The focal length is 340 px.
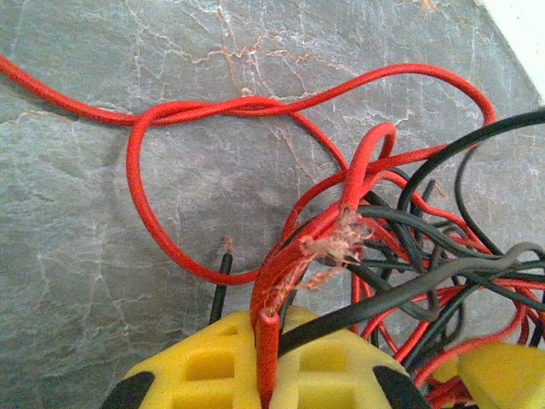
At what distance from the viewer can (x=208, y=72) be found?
0.362ft

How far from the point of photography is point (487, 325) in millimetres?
240

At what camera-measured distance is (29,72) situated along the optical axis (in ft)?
0.267

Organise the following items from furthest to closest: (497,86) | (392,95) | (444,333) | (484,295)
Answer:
(497,86) > (484,295) > (444,333) > (392,95)

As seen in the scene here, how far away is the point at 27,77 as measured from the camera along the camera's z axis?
8.0 centimetres

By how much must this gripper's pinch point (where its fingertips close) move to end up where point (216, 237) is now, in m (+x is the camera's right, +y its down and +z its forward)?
(-0.018, -0.024, 0.018)

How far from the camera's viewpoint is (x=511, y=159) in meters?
0.273

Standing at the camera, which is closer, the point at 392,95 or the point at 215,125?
the point at 215,125

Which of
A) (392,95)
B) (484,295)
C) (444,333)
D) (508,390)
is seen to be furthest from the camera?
(484,295)

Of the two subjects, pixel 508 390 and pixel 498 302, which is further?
pixel 498 302

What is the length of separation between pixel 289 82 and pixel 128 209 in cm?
7.8

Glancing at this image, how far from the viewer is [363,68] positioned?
6.26 inches

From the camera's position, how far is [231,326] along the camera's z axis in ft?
0.266

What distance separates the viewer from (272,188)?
12.5 cm

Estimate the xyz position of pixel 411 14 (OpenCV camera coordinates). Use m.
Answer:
(0.080, -0.107, 0.186)

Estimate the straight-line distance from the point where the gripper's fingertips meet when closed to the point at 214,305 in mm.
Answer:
24

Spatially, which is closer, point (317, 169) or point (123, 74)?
point (123, 74)

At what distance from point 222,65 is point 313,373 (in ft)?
0.320

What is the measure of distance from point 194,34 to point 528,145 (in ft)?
1.051

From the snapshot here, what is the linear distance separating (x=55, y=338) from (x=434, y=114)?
211mm

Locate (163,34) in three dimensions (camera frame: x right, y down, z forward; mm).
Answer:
(-32, -52, 101)

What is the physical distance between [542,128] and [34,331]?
41.8 cm

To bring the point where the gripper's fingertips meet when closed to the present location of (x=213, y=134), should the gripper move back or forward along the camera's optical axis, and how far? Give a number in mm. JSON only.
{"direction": "forward", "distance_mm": 18}

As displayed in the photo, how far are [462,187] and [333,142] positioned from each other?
125mm

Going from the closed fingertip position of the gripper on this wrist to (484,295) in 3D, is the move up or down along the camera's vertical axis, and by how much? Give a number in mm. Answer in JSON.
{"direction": "down", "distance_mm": 29}

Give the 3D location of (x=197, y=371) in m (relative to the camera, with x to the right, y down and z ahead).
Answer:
(-0.014, 0.034, 0.068)

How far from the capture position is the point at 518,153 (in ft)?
0.928
